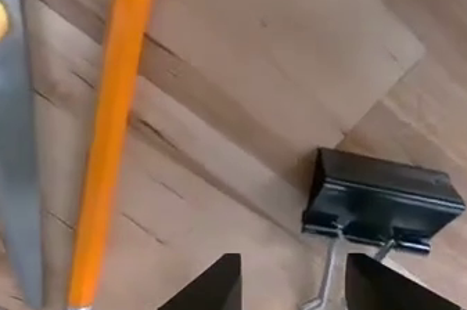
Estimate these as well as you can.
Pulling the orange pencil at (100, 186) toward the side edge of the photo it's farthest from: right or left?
right
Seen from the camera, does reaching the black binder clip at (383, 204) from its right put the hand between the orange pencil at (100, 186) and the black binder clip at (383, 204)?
no
